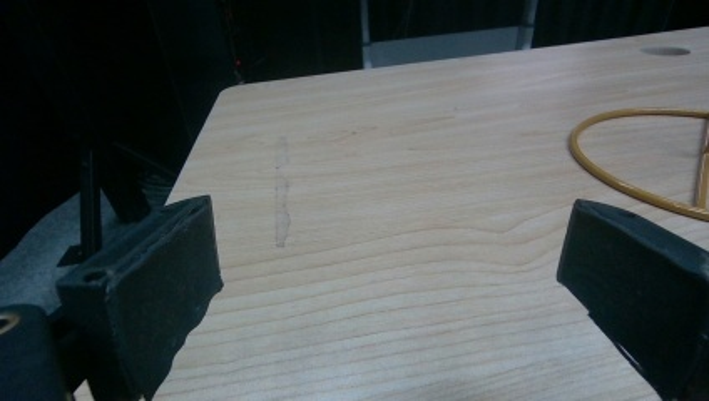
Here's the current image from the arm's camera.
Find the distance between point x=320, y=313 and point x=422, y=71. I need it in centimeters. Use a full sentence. In the real scene, point x=320, y=313 and point x=422, y=71 are separated by 38.4 centimeters, point to point.
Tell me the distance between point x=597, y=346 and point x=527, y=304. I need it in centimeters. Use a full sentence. The segment joining point x=597, y=346 and point x=527, y=304 has a length of 2.8 centimeters.
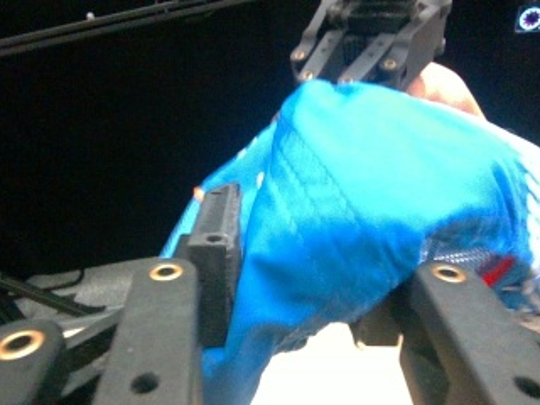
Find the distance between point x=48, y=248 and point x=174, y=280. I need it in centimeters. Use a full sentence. In the real scene, point x=48, y=248 and point x=174, y=280 are separated by 178.7 centimeters, point to point.
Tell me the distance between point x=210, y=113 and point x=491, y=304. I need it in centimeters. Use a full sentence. The segment joining point x=210, y=113 and point x=491, y=304 has a length of 131.6 centimeters.
